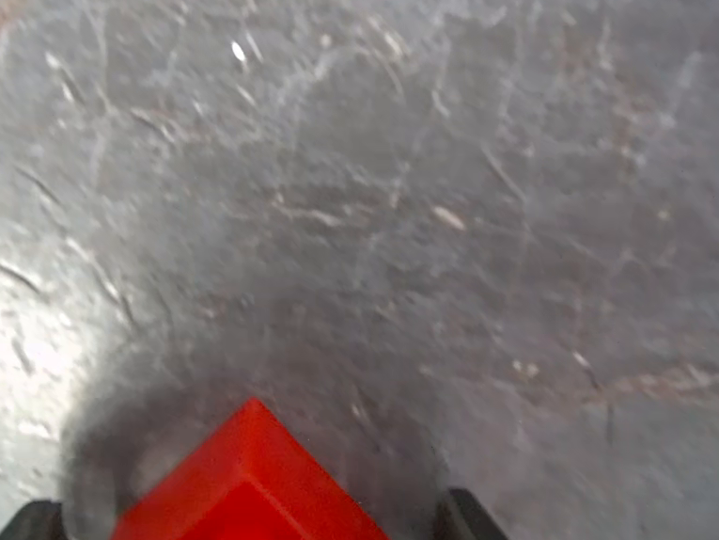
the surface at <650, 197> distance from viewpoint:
0.096 m
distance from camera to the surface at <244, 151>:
0.088 m
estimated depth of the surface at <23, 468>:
0.097 m
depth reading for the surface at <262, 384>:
0.098 m
